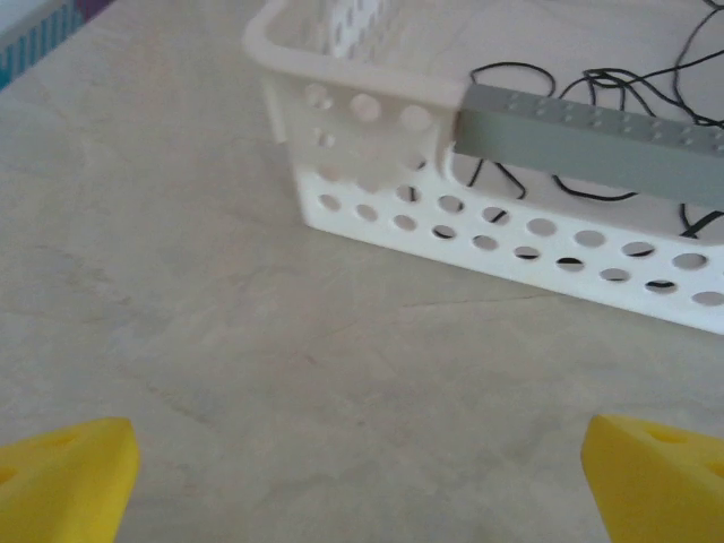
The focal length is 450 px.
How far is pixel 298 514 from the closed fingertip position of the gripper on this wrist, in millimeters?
53

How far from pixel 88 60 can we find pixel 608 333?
31.6cm

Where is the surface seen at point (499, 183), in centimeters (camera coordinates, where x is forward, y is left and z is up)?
(20.0, -6.5, 4.0)

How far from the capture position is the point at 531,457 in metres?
0.14

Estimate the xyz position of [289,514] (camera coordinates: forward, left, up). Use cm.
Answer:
(12.8, 1.9, -7.0)

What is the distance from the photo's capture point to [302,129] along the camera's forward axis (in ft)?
0.45

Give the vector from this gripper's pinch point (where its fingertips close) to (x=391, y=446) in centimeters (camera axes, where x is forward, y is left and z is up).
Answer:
(4.6, -1.1, -1.9)

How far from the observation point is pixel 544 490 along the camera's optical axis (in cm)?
13.1

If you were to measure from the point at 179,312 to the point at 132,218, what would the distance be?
0.06 meters

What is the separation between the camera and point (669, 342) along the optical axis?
0.520ft

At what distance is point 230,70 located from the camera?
26.1 cm

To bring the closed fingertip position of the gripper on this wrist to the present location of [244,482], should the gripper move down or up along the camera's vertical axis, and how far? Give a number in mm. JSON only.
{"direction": "down", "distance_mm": 28}

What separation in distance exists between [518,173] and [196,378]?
163 millimetres

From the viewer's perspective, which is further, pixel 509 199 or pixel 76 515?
pixel 509 199

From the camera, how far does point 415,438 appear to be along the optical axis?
5.52 inches

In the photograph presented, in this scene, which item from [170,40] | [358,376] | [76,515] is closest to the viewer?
[76,515]

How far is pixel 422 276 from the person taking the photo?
0.575 feet

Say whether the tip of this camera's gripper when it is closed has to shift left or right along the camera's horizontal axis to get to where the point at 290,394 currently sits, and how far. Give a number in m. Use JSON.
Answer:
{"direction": "left", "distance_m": 0.023}

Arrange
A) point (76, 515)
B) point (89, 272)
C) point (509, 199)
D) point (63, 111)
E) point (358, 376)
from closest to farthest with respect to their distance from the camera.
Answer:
point (76, 515) → point (509, 199) → point (358, 376) → point (89, 272) → point (63, 111)

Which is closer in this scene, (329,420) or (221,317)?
(329,420)

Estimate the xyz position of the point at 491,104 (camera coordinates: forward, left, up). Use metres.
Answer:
(0.103, -0.032, 0.039)

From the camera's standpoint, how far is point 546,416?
0.14 metres

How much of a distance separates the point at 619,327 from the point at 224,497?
0.482 feet

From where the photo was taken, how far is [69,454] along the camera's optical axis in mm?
75

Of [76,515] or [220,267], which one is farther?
[220,267]

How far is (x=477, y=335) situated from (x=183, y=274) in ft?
0.38
